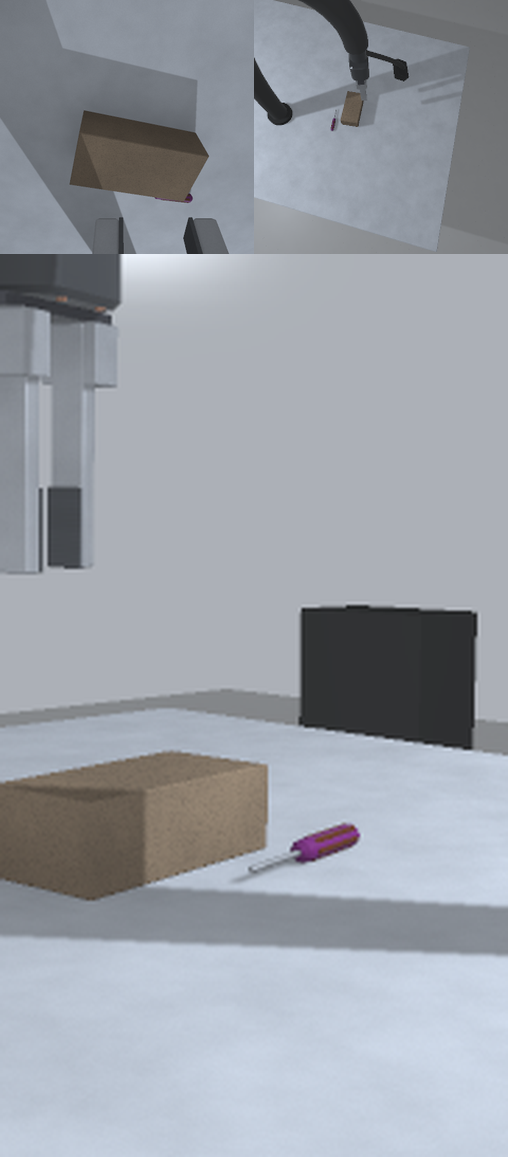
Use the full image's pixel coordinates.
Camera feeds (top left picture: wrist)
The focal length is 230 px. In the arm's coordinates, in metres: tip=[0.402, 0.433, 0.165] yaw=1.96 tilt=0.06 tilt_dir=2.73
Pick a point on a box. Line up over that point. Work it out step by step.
Box: at (136, 157)
Going straight down, the gripper lands at: (132, 108)
Gap right in the image ≈ 0.000 m
Gap up in the image ≈ -0.030 m
Image right, in the arm's axes = (cos(yaw), sin(yaw)) = (cos(1.96), sin(1.96)) = (-0.379, 0.925)
Image up, in the arm's axes = (-sin(yaw), cos(yaw)) = (-0.925, -0.379)
Move = gap right × image right + gap up × image up = 0.000 × (-0.379, 0.925) + (-0.030) × (-0.925, -0.379) = (0.028, 0.011) m
Target = tip + move = (0.402, 0.433) + (0.028, 0.011) = (0.430, 0.444) m
Length of the move = √(0.028² + 0.011²) = 0.030 m
Lined up to begin with (within 0.02 m)? 0.030 ≥ 0.02, so no
